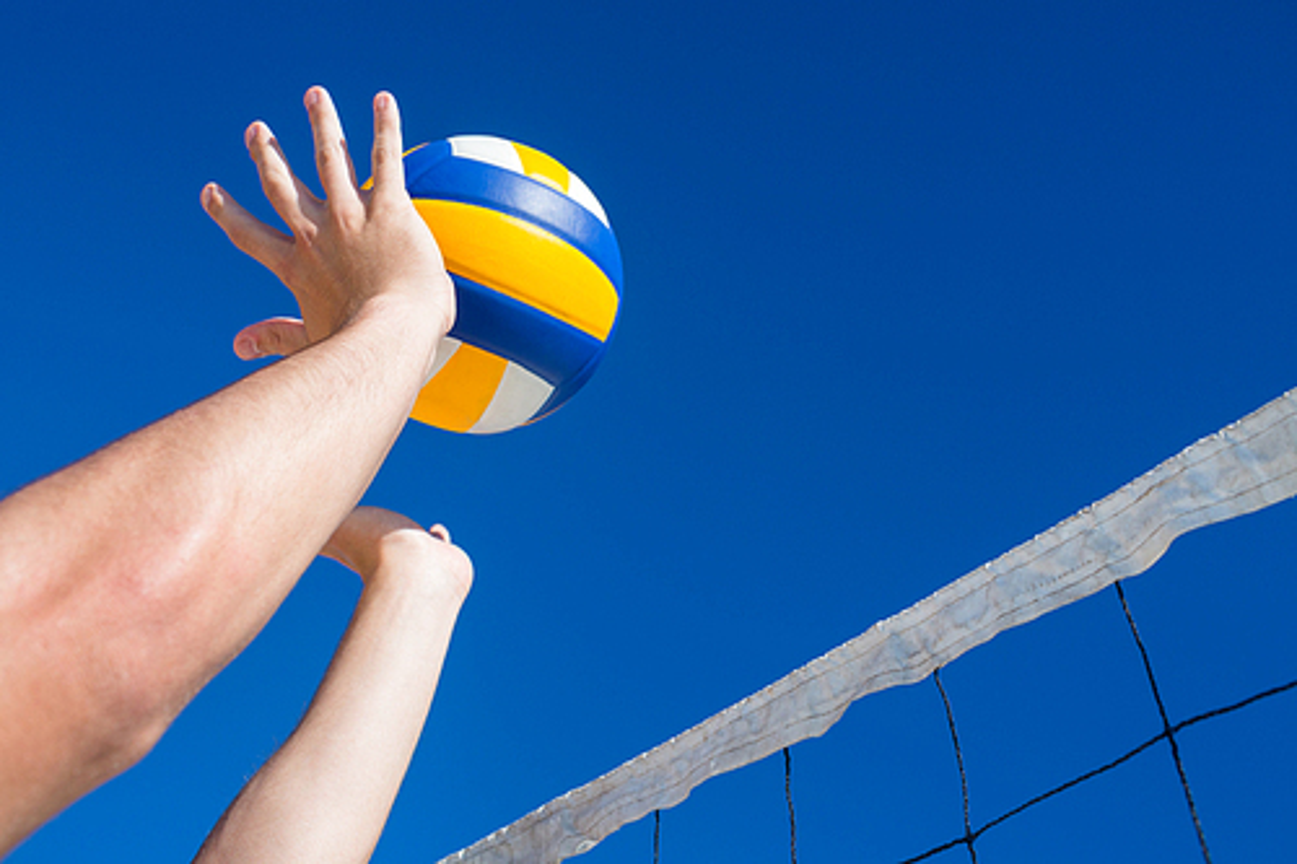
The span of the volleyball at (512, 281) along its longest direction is 20.3 cm.
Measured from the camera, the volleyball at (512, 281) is 81.5 cm away.
